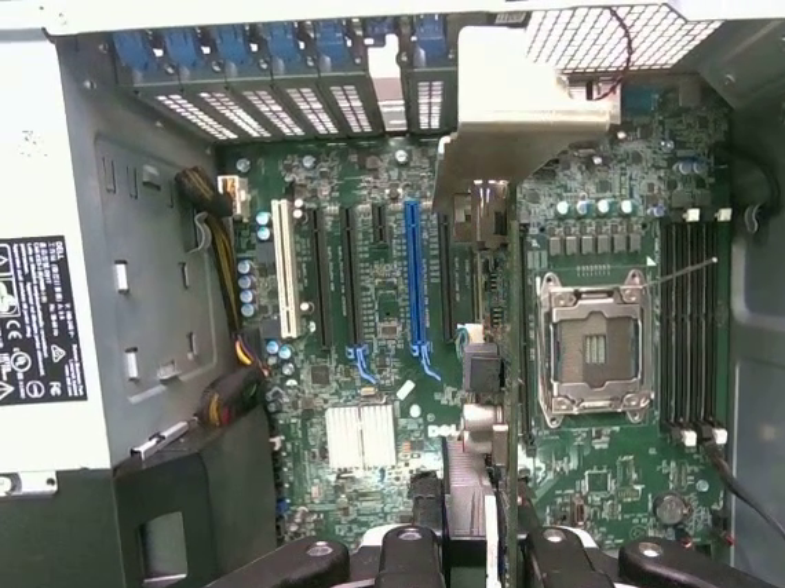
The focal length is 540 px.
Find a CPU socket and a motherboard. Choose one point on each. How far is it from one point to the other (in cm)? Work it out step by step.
CPU socket: pixel (595, 329), depth ≈ 35.5 cm
Motherboard: pixel (378, 310), depth ≈ 35.3 cm
Gap across the image ≈ 14.3 cm
Depth gap = 35.5 − 35.3 = 0.2 cm
Straight-line distance = √(gap across the image² + depth gap²) = √(14.3² + 0.2²) = 14.3 cm
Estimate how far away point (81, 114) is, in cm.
21.0
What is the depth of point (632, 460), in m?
0.369
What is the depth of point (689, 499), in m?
0.373
